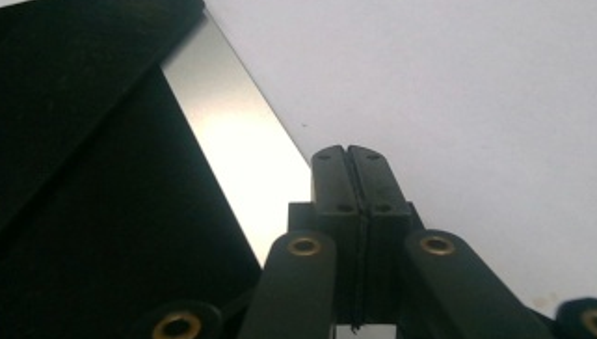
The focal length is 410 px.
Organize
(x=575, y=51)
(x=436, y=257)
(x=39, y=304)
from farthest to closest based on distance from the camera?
(x=575, y=51), (x=39, y=304), (x=436, y=257)

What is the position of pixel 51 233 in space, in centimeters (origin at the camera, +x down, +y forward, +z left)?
(1.9, 12.4, 7.4)

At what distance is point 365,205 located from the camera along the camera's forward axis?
0.08m

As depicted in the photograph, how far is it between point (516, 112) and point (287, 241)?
0.414ft

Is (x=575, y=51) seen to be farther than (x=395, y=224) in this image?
Yes

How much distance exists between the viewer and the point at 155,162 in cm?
13.8

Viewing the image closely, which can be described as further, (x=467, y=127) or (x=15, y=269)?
(x=467, y=127)

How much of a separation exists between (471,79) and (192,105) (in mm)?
113

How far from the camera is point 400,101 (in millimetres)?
157

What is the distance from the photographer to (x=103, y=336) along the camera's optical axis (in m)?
0.11

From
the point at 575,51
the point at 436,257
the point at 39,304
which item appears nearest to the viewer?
the point at 436,257

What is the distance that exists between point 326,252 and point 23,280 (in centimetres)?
9.7

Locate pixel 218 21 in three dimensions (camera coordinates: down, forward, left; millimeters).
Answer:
(-66, 178, 35)

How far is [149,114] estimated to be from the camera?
0.486 feet

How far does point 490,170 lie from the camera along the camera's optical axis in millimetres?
142

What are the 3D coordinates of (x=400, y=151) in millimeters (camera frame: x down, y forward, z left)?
(-6, 145, -37)

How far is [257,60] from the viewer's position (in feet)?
0.54

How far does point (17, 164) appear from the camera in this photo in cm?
13.1

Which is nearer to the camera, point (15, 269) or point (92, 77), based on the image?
point (15, 269)

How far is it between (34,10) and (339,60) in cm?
12.8

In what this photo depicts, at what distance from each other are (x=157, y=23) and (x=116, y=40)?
0.70 inches

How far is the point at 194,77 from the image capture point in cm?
16.0

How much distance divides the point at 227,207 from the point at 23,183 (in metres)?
0.06
